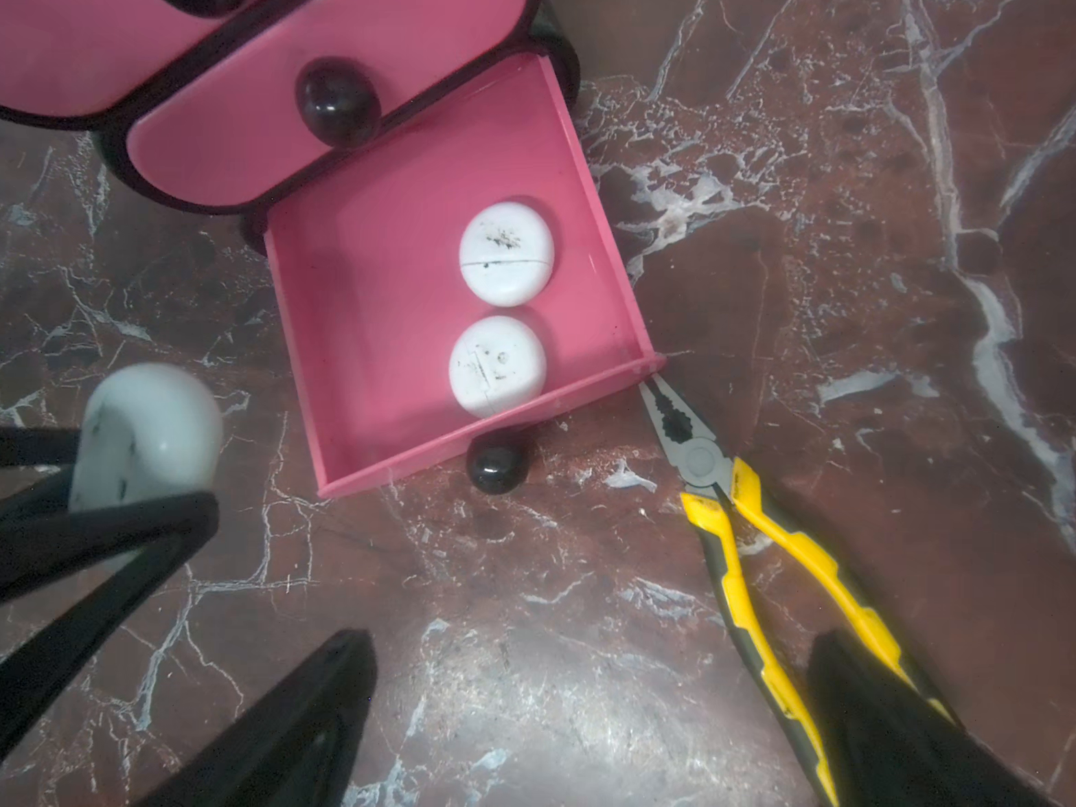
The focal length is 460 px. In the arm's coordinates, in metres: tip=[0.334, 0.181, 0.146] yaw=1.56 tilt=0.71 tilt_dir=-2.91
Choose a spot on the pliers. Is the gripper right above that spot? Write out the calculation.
Pliers: at (719, 479)
Going straight down, the gripper lands at: (646, 566)
Gap right in the picture ≈ 0.035 m
Gap up in the picture ≈ 0.037 m
Picture right, in the arm's axes = (cos(yaw), sin(yaw)) = (cos(1.56), sin(1.56)) = (0.011, 1.000)
Picture up, in the arm's axes = (-sin(yaw), cos(yaw)) = (-1.000, 0.011)
Move = gap right × picture right + gap up × picture up = 0.035 × (0.011, 1.000) + 0.037 × (-1.000, 0.011) = (-0.037, 0.035) m
New position = tip + move = (0.334, 0.181) + (-0.037, 0.035) = (0.297, 0.216) m
Distance to move = √((-0.037)² + 0.035²) = 0.051 m
Lined up (within 0.02 m)? 0.051 ≥ 0.02, so no
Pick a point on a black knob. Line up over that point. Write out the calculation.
Black knob: at (335, 93)
Going straight down, the gripper lands at: (646, 566)
Gap right in the picture ≈ -0.105 m
Gap up in the picture ≈ 0.170 m
Picture right, in the arm's axes = (cos(yaw), sin(yaw)) = (cos(1.56), sin(1.56)) = (0.011, 1.000)
Picture up, in the arm's axes = (-sin(yaw), cos(yaw)) = (-1.000, 0.011)
Move = gap right × picture right + gap up × picture up = -0.105 × (0.011, 1.000) + 0.170 × (-1.000, 0.011) = (-0.171, -0.103) m
New position = tip + move = (0.334, 0.181) + (-0.171, -0.103) = (0.163, 0.078) m
Distance to move = √((-0.171)² + (-0.103)²) = 0.200 m
Lined up before moving (within 0.02 m)? 0.200 ≥ 0.02, so no
